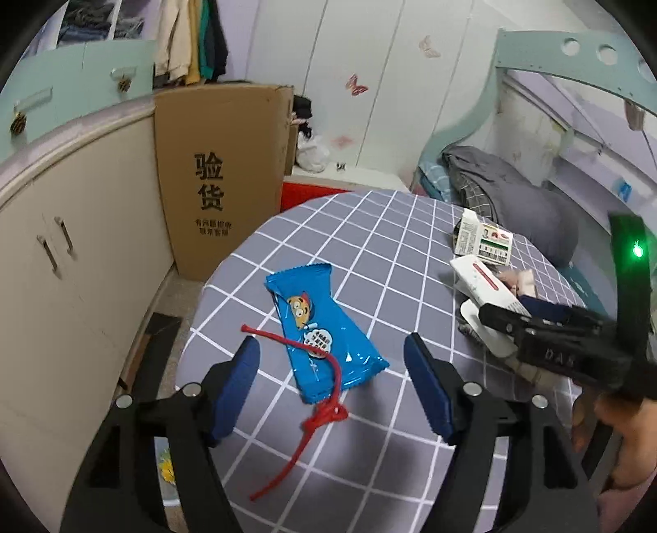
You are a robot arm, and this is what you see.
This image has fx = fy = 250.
the depth at the spot at (495, 334)? A rough figure will do.
Answer: Approximately 6 in
Looking at this photo, what's the depth of the spot at (332, 137)? A rough figure will do.
Answer: Approximately 51 in
Let me know the depth of the spot at (447, 194). A rough figure will do.
Answer: Approximately 47 in
Say the depth of the spot at (498, 441). A rough figure will do.
Answer: Approximately 5 in
Which is nearer to the camera, would you say: the spot at (188, 392) or the spot at (325, 412)?
Answer: The spot at (188, 392)
how far away is the spot at (332, 137) from the spot at (325, 412)
A rough figure will do.
Answer: Approximately 57 in
